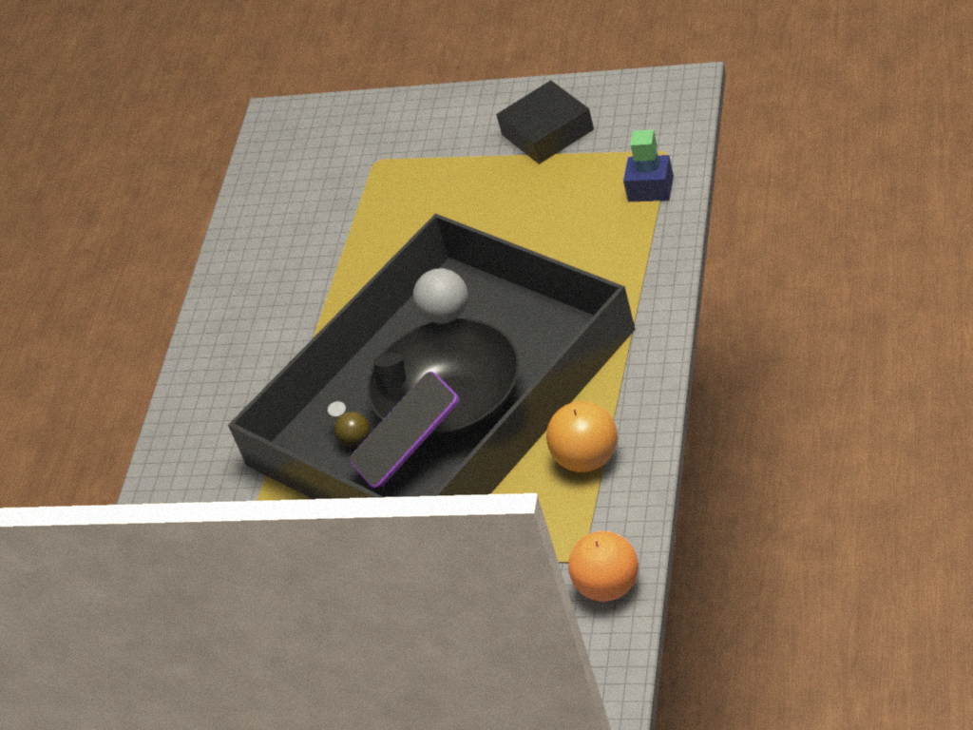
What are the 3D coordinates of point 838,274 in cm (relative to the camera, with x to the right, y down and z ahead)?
(59.0, -15.2, 362.5)

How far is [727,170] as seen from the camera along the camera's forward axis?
3.861 meters

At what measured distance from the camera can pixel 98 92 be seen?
4.443m

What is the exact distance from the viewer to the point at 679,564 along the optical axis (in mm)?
3280

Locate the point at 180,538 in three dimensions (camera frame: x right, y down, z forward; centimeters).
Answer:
(-26.2, 14.8, 184.8)

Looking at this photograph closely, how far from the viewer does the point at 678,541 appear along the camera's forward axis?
3311 millimetres

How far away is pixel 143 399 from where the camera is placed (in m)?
3.787

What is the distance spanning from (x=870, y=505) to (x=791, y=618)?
0.236m

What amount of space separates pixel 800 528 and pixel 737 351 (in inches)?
15.52

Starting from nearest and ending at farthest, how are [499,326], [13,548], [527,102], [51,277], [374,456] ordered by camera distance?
[13,548]
[374,456]
[499,326]
[527,102]
[51,277]

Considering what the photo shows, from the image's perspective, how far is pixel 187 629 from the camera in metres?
1.950

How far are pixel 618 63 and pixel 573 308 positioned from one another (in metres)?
1.555

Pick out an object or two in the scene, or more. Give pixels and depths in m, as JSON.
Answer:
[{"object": "ball", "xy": [440, 296], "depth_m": 2.589}]

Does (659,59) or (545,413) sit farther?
(659,59)

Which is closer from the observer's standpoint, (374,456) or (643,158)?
(374,456)

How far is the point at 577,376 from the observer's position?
2.562 metres

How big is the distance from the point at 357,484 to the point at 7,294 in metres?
1.711

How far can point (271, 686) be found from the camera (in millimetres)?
2000
